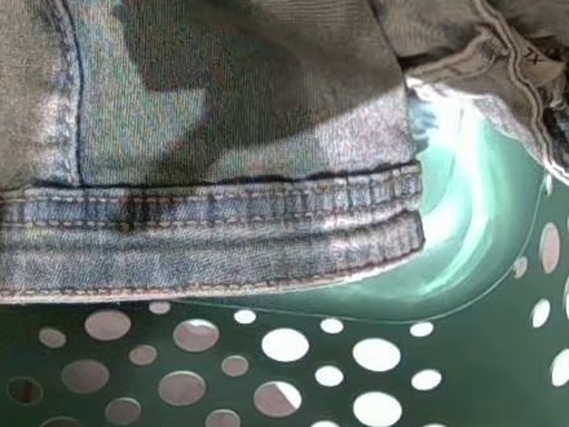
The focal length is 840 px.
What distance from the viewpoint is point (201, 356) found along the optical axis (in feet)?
1.01

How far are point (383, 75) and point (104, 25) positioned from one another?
0.260ft

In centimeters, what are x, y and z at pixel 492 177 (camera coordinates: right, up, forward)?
(7.3, 1.3, 29.9)

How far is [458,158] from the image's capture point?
303 mm

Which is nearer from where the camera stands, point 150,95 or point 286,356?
point 150,95

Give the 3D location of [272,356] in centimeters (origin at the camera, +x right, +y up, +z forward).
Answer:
(-0.5, -5.3, 30.7)

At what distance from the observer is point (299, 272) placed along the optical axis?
209mm

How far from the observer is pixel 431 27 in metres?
0.23

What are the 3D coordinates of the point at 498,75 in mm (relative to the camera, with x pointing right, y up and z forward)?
(58, 38, 231)

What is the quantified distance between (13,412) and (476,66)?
184 millimetres

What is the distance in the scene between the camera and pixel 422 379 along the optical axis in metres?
0.29

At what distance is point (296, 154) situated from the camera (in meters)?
0.21

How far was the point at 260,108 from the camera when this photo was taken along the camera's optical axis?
0.674 feet

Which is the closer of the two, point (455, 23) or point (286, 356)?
point (455, 23)

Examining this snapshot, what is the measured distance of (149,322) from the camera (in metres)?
0.32

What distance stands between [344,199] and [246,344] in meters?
0.11

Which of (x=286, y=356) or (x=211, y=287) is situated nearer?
(x=211, y=287)

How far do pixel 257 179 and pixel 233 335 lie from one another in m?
0.12

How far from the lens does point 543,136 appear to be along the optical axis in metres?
0.24

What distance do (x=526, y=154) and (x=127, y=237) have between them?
0.511 feet

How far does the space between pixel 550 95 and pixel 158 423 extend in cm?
16.5
